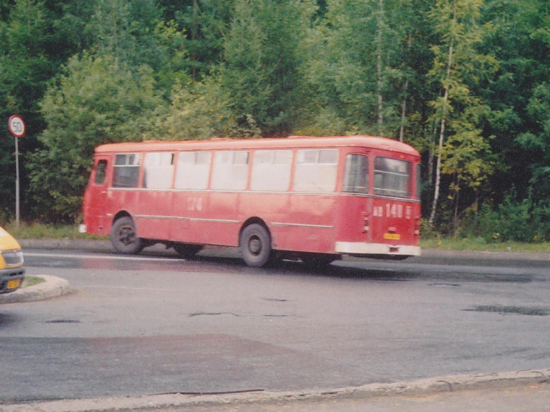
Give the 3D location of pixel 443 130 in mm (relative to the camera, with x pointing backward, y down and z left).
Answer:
(-27739, -2478, -5524)

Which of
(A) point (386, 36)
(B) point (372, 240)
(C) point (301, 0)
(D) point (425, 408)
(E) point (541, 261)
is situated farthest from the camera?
(C) point (301, 0)

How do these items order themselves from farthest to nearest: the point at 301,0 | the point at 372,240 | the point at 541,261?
the point at 301,0 → the point at 541,261 → the point at 372,240

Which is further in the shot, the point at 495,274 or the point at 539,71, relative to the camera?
the point at 539,71

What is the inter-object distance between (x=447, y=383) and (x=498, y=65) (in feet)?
75.4

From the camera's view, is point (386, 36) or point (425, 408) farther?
point (386, 36)

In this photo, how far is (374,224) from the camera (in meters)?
16.8

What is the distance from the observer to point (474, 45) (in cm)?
2814

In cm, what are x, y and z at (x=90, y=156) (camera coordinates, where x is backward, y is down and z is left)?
(-2854, -166, 622)

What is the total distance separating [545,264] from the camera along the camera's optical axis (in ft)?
67.9

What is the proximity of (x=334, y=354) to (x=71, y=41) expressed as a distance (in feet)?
108

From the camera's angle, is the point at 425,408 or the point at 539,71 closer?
the point at 425,408

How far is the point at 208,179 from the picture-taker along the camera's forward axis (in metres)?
19.7

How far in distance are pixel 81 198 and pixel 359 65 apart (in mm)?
10394

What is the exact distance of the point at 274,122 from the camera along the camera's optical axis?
3127 centimetres

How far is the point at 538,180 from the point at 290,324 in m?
20.9

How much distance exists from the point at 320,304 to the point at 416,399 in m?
5.59

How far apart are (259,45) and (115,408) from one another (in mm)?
25924

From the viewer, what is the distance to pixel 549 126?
27.0 meters

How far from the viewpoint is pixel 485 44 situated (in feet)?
94.3

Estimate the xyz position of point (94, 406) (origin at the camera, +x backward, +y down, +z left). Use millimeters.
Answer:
(-5741, 1360, 1225)

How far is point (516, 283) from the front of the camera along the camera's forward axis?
15.5m

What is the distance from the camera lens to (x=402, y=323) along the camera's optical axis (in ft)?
33.8
